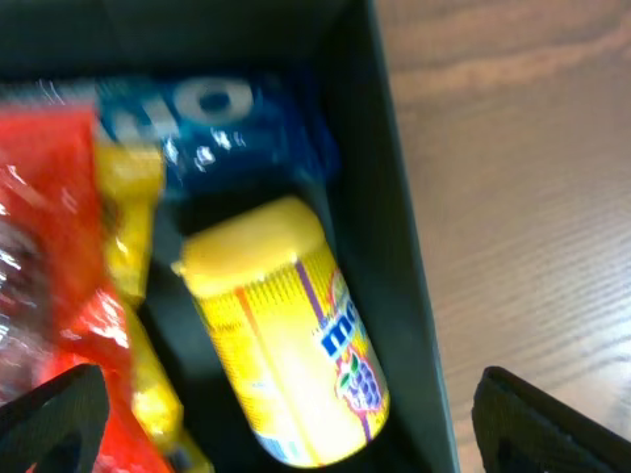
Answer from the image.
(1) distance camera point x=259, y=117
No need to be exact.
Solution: 16 cm
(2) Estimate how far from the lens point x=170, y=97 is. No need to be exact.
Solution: 15 cm
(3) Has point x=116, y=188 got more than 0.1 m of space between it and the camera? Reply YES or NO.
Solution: YES
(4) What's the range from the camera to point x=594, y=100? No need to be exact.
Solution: 25 cm
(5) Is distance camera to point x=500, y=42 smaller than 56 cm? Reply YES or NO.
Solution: YES
